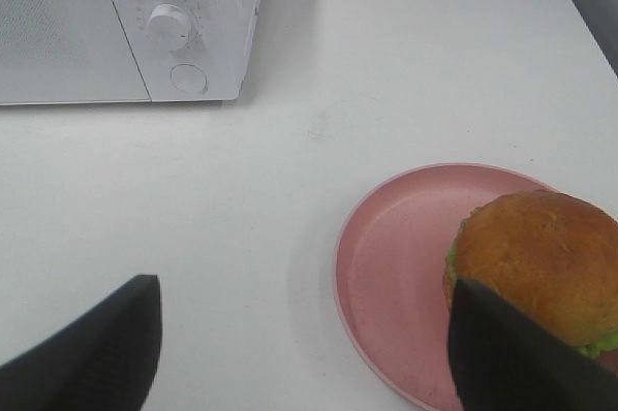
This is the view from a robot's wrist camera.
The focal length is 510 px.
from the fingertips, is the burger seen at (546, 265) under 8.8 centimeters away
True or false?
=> False
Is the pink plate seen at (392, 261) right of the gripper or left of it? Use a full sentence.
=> The side of the gripper that the pink plate seen at (392, 261) is on is the right.
